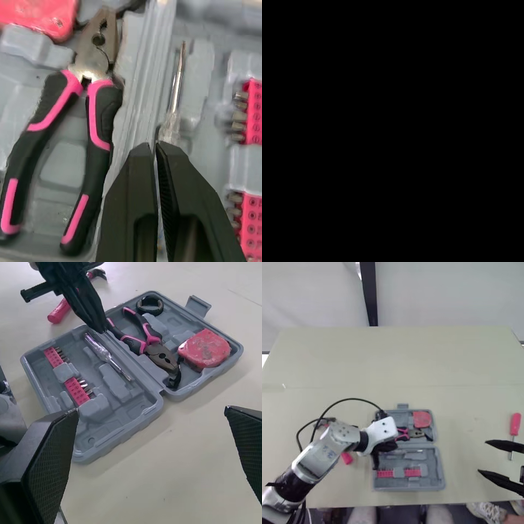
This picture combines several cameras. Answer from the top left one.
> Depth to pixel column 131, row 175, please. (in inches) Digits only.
2.8
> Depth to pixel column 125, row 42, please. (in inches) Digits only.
5.8
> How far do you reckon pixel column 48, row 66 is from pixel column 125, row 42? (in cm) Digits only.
5.4
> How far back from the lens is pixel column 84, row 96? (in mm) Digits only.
142
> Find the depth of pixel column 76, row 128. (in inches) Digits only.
5.4
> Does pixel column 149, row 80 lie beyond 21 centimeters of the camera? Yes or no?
No.
